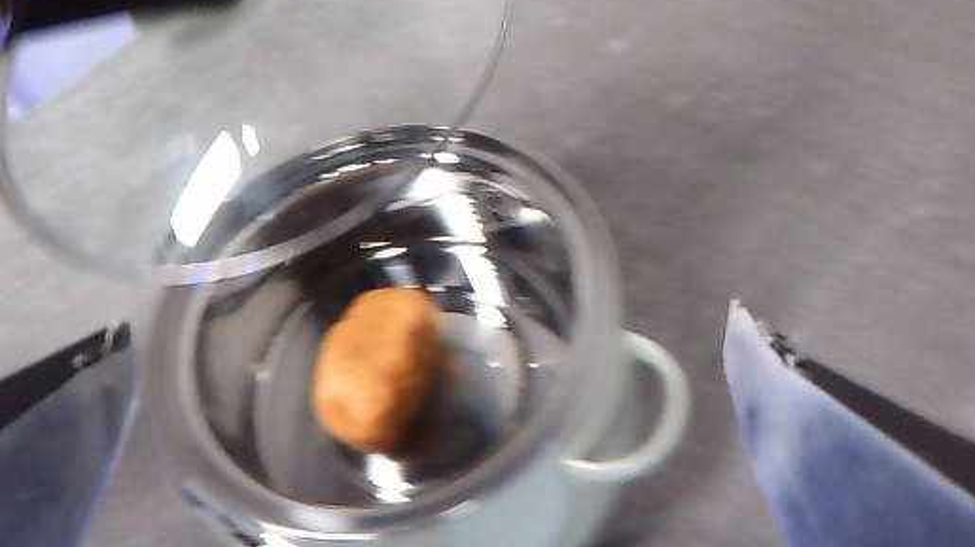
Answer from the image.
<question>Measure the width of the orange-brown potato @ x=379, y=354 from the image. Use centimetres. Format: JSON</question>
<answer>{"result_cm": 6}</answer>
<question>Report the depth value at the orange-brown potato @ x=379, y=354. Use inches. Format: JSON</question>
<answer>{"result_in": 17}</answer>
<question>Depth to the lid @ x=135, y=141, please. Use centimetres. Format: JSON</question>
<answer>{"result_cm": 76}</answer>
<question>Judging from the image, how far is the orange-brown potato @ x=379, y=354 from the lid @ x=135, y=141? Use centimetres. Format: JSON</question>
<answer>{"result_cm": 43}</answer>
